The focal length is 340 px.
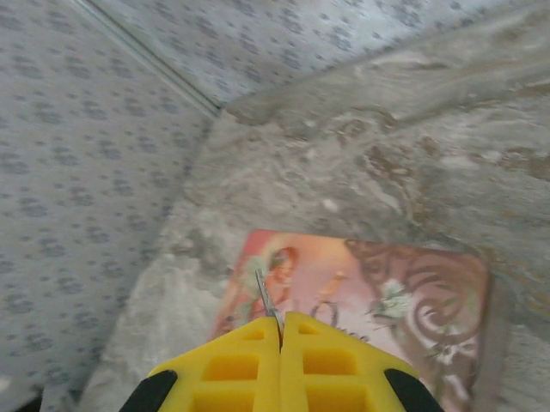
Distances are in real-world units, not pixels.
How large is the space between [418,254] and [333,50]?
41.8cm

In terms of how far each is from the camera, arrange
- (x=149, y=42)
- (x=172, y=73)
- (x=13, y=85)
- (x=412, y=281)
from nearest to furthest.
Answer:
1. (x=412, y=281)
2. (x=13, y=85)
3. (x=149, y=42)
4. (x=172, y=73)

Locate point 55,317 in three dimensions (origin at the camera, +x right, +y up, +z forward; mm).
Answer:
(-438, -221, 658)

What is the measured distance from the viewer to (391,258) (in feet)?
0.816

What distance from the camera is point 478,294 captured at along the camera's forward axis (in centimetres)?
20.3

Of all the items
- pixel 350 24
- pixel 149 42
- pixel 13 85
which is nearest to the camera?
pixel 350 24

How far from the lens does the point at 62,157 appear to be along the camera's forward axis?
65.8cm

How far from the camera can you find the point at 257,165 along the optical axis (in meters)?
0.602

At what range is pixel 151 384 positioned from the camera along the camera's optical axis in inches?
2.36

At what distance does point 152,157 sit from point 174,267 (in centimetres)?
29.0

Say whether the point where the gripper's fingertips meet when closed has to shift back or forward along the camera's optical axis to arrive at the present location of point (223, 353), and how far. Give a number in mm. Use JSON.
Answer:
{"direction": "back", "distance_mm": 22}

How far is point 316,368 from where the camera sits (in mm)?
73

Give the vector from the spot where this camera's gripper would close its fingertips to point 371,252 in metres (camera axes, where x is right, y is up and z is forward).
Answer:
(0.073, -0.001, 0.169)

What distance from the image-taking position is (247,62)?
654 mm

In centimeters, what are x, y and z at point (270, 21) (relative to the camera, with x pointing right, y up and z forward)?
(-1.1, 29.7, 53.8)

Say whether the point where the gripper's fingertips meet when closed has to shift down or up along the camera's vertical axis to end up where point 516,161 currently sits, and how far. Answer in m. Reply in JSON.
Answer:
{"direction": "up", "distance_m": 0.076}

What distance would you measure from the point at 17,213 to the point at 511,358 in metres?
0.755

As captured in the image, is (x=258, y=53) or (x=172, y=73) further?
(x=172, y=73)

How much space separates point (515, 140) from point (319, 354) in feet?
1.128

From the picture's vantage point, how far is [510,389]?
23.9 cm

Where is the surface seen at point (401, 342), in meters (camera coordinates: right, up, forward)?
(0.082, -0.090, 0.219)

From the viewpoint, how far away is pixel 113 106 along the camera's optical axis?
2.350 feet

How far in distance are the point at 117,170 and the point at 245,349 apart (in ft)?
2.447

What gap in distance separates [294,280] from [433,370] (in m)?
0.134

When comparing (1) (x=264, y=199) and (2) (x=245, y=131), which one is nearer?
(1) (x=264, y=199)

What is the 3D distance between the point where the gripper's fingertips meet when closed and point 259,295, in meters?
0.237
